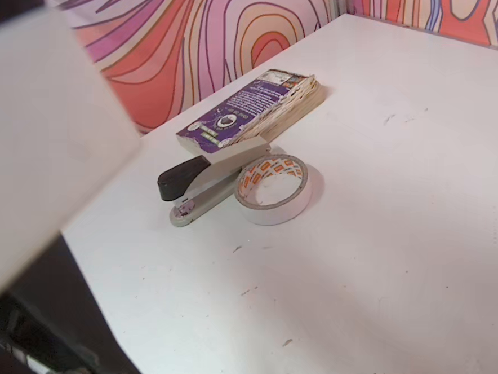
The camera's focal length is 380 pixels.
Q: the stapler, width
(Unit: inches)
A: roughly 2.2 inches
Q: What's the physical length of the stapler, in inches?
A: roughly 5.4 inches
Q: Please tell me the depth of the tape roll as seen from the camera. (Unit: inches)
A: roughly 17.8 inches
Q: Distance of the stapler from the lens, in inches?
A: roughly 17.8 inches
